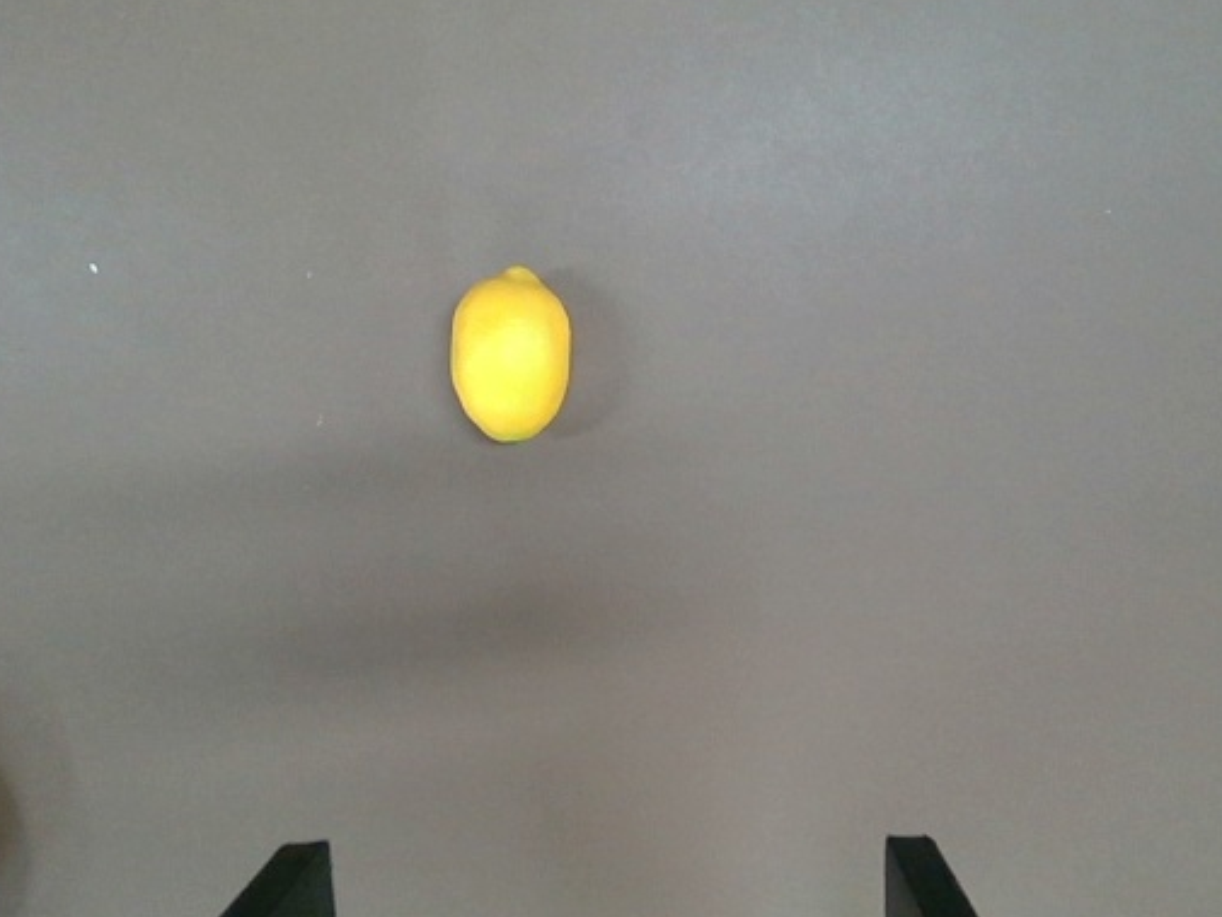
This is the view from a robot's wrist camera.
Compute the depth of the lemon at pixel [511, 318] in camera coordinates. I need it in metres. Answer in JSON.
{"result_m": 0.470}

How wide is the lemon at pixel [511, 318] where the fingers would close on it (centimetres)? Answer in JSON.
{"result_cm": 6.0}

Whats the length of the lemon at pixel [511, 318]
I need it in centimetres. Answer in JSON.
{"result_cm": 9.0}

